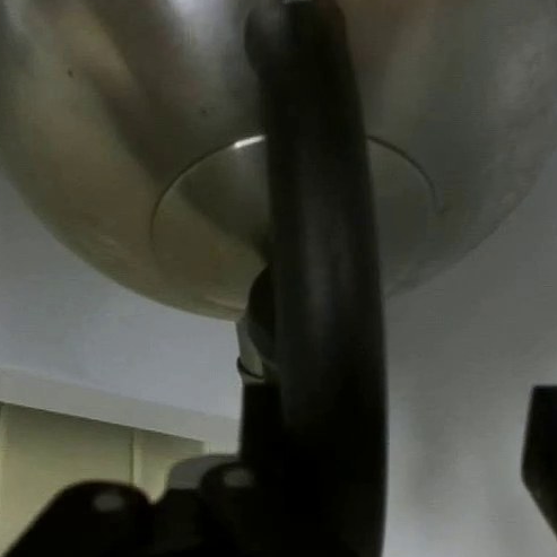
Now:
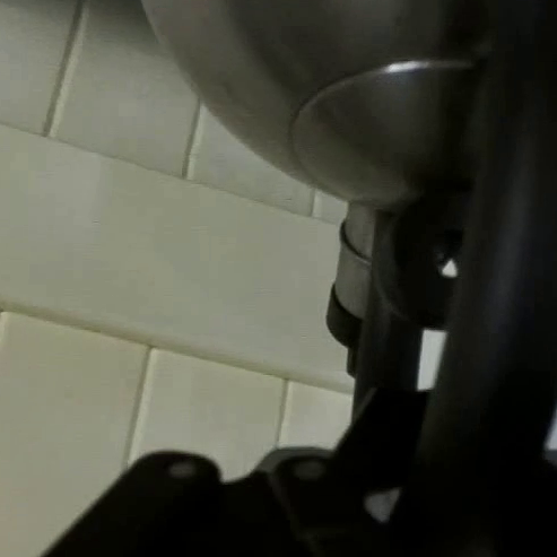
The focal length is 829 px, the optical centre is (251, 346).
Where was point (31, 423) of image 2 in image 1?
out of view
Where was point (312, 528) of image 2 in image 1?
on the gripper
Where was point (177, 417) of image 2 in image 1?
out of view
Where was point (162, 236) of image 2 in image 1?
out of view
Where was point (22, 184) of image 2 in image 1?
out of view
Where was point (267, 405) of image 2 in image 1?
out of view
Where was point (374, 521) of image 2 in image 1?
on the gripper
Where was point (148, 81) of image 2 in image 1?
out of view
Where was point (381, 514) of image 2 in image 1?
on the gripper
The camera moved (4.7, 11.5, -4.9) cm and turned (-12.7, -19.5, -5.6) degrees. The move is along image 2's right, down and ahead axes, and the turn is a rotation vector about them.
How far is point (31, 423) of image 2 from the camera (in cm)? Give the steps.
Match in image 1: out of view, so can't triangulate
Depth by eye ≈ 42.8 cm
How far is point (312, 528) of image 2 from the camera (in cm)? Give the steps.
Match in image 1: it moves with the camera, so can't triangulate
Depth by eye ≈ 11.0 cm
